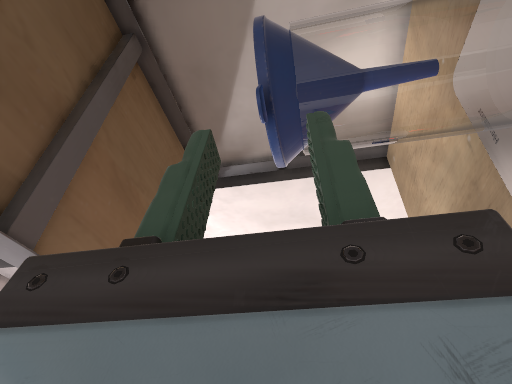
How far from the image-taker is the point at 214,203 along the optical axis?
2.919 ft

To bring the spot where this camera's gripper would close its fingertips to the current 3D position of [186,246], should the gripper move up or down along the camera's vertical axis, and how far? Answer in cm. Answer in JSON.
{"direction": "down", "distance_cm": 3.9}

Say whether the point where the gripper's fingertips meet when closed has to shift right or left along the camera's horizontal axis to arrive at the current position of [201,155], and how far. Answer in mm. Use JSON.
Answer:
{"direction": "left", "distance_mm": 26}

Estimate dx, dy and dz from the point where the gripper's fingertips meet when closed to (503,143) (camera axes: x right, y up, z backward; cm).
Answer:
(20.5, 1.4, -10.3)

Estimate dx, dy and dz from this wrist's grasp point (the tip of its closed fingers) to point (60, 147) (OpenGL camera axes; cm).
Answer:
(-21.1, 2.1, -17.0)

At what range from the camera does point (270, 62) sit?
0.619 ft

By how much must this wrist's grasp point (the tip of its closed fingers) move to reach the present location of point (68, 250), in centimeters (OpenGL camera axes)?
(-21.5, -9.3, -19.0)

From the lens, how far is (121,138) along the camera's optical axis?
463mm

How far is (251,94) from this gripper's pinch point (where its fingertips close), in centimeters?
48.3

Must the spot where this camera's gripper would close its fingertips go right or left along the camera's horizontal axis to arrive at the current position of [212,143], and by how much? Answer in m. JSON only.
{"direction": "left", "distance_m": 0.024}

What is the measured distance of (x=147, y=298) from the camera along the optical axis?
0.060m

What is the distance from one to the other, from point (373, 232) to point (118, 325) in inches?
2.09

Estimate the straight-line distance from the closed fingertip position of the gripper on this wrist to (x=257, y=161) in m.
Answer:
0.601

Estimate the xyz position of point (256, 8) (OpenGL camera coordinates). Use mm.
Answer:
(1, 294, -482)

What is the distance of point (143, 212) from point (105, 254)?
1.489 feet

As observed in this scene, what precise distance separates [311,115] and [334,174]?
0.048 metres

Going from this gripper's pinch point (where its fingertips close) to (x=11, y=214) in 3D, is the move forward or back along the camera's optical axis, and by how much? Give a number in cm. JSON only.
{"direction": "forward", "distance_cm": 11.7}

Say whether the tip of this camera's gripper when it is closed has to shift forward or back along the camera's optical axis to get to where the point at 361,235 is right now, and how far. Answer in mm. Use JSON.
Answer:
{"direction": "back", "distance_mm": 88}

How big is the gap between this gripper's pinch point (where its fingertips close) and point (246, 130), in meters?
0.536

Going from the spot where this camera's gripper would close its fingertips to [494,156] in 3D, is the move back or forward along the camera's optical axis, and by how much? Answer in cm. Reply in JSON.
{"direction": "forward", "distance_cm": 11.7}
